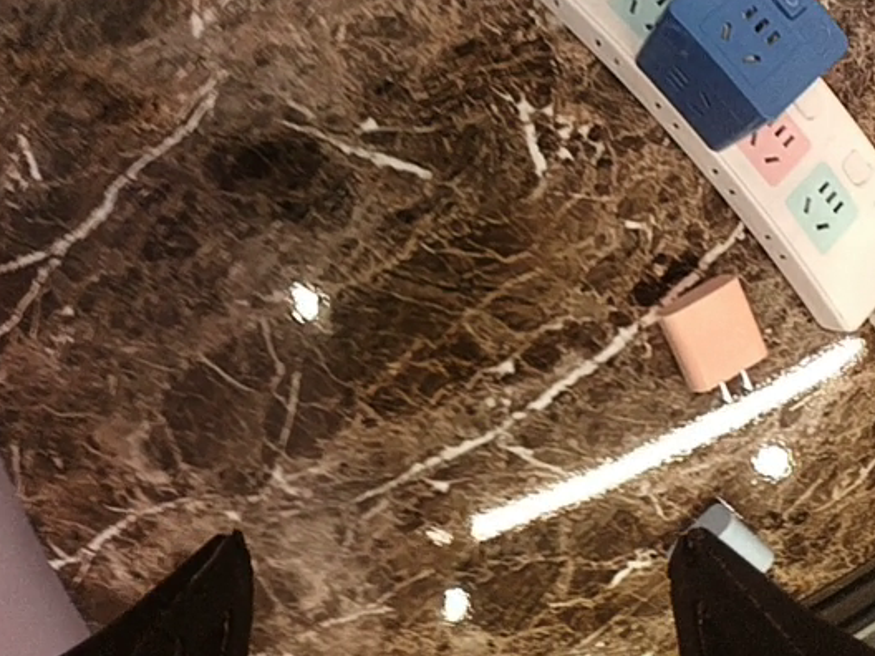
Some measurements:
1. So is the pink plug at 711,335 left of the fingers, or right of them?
Right, as far as I can tell.
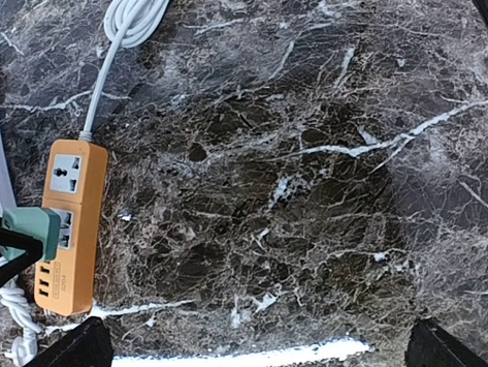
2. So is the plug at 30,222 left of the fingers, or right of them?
Left, as far as I can tell.
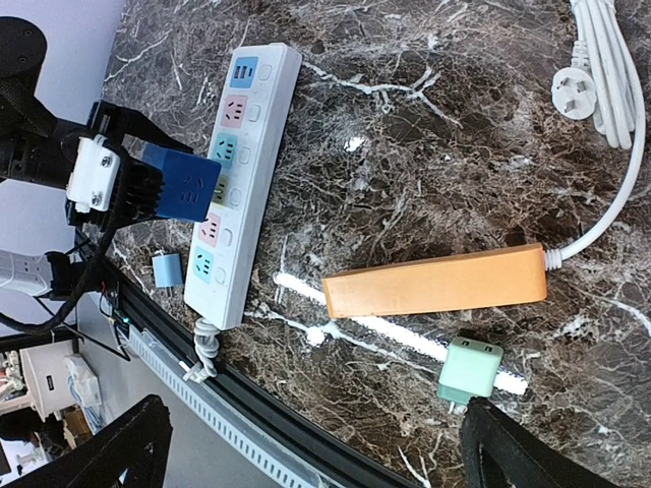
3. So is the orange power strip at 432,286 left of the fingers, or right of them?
Right, as far as I can tell.
